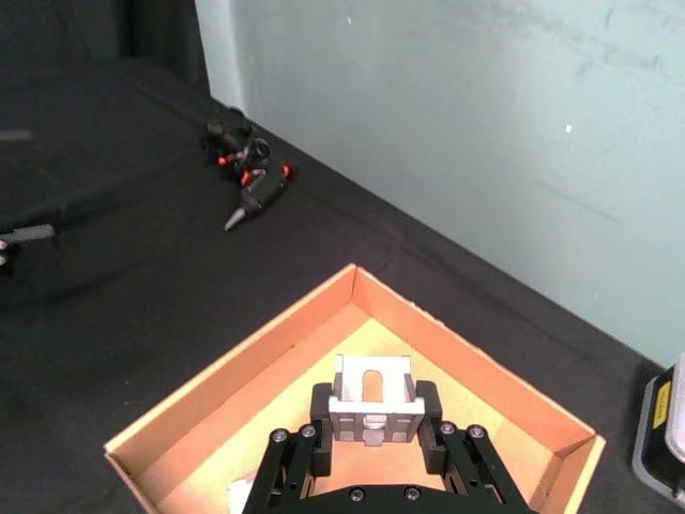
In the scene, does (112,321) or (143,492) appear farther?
(112,321)

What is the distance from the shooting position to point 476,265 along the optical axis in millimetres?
401

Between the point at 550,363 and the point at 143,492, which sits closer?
the point at 143,492

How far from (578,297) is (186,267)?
587mm

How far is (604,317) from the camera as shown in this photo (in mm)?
644

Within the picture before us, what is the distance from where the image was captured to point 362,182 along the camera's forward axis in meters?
0.877

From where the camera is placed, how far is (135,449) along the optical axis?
0.229m

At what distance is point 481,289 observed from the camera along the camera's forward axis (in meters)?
0.379

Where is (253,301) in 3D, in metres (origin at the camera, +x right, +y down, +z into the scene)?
(-0.073, 0.036, 0.346)

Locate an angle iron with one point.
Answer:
(370, 399)

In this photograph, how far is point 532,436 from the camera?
0.285 meters

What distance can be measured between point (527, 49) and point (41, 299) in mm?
602

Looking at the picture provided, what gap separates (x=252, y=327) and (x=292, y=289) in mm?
50

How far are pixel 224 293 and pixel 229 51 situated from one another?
30.99 inches

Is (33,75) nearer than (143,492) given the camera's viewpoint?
No

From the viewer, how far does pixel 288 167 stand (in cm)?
46.3

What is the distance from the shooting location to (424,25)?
622 mm

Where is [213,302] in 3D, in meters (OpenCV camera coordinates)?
(-0.104, 0.036, 0.341)
